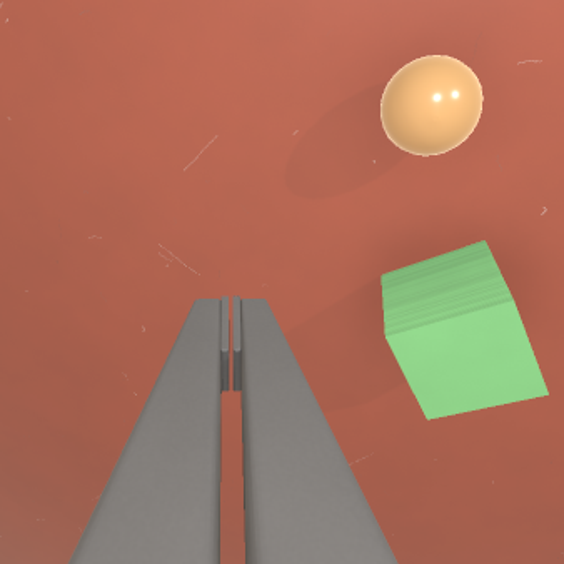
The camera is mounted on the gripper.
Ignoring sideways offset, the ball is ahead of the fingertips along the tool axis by 4.2 inches.
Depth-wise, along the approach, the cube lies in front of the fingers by 2.7 inches.
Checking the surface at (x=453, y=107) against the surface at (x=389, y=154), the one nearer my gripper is the surface at (x=453, y=107).
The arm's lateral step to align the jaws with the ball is 3.3 inches right.
